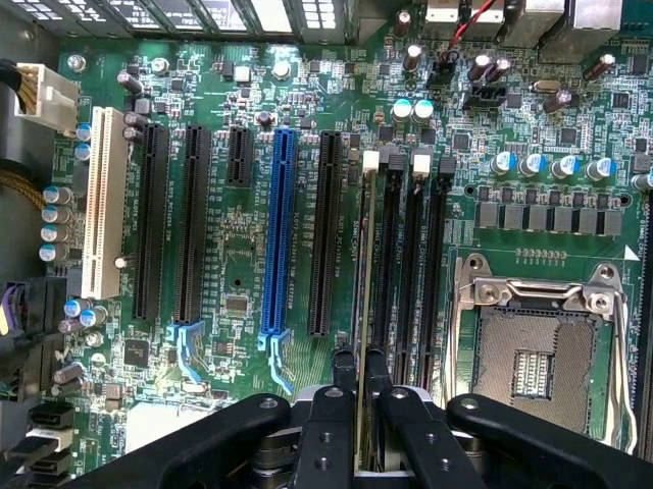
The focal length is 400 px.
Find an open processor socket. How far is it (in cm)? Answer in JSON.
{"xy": [533, 357], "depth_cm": 17.4}
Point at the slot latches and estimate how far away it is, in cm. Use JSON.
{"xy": [372, 159], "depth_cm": 16.2}
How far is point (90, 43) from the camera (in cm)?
19.0
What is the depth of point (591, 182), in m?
0.173
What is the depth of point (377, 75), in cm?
18.1
